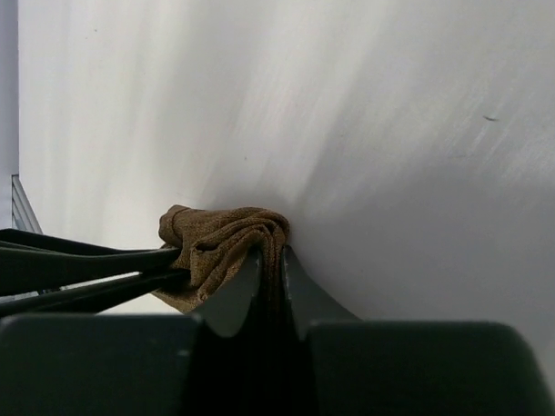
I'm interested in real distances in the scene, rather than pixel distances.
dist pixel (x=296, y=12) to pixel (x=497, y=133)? Approx. 8.4 centimetres
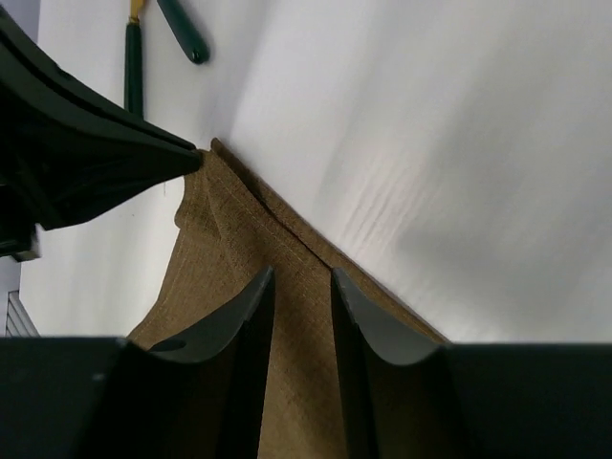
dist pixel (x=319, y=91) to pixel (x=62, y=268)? Approx. 38.8 centimetres
